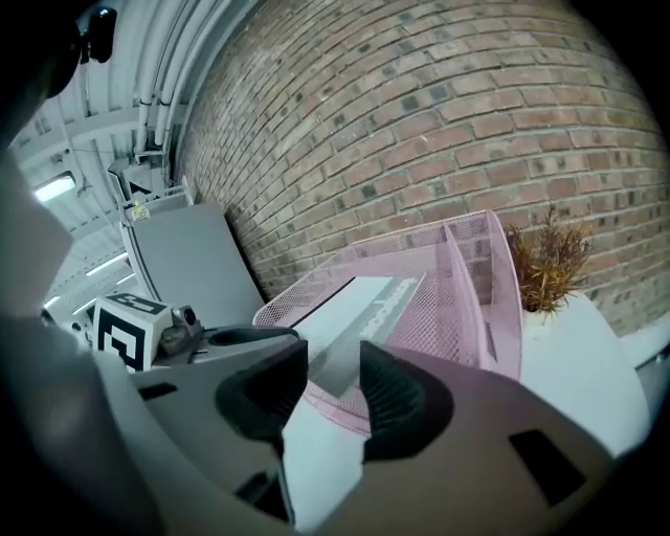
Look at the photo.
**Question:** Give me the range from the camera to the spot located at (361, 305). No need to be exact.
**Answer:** 21 centimetres.

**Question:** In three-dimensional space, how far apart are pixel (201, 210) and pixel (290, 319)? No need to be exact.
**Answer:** 86 centimetres.

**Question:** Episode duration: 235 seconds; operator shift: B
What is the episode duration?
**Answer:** 235 seconds

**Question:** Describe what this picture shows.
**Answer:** A gripper with black fingers reaches toward a flat grey and white item in a pink mesh organizer, with a potted plant to the right and a brick wall behind.

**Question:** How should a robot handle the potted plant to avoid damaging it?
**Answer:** Hold the pot, not the leaves

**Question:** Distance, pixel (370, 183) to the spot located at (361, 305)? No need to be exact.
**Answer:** 35 centimetres.

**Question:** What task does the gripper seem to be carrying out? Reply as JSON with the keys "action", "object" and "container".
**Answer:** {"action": "placing or removing", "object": "flat grey and white item", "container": "pink mesh organizer"}

